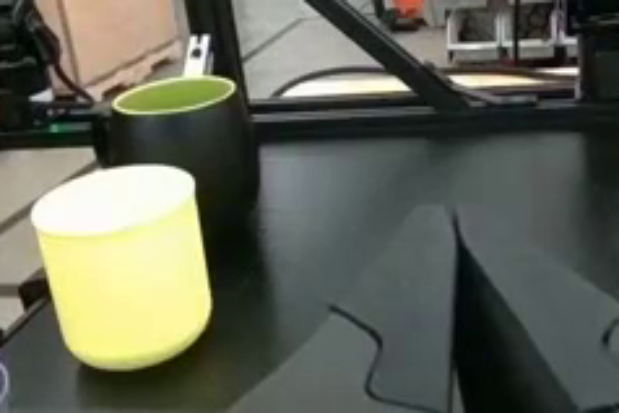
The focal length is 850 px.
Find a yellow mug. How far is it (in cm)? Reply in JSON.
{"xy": [115, 219], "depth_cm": 42.5}
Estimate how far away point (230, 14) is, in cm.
77.1
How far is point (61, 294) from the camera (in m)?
0.43
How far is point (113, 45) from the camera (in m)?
3.74
